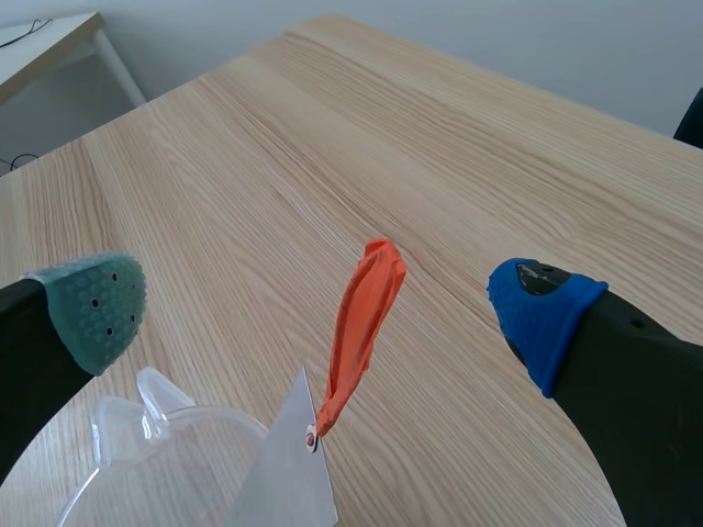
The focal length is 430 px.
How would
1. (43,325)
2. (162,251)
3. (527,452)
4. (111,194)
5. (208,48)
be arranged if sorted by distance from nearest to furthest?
(43,325)
(527,452)
(162,251)
(111,194)
(208,48)

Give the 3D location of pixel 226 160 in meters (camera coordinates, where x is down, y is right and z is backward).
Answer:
(-0.105, -0.136, -0.446)

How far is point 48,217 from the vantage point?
44.8 cm

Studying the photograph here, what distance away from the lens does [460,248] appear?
1.011ft

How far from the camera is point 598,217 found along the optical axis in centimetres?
29.9

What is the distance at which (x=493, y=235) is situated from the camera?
30.9 cm

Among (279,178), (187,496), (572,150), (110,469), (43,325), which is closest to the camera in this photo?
(43,325)

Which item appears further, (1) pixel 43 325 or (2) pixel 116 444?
(2) pixel 116 444

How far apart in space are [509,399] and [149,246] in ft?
1.051

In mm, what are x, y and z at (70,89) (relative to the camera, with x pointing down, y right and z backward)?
(-433, -723, -1066)

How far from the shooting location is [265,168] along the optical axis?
42.3 centimetres

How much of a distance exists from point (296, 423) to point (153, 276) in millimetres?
280

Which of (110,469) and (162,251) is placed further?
(162,251)

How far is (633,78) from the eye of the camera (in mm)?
741

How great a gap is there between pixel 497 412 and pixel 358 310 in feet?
0.573

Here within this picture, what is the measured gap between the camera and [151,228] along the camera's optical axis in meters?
0.400

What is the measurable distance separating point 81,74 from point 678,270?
4.095 ft

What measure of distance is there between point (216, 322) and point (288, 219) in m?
0.107

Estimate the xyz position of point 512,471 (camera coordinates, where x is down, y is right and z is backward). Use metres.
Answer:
(0.105, 0.077, -0.211)

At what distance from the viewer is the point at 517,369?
244 mm

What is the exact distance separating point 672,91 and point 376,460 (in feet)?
2.749

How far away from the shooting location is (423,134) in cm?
40.4

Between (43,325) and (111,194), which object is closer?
(43,325)
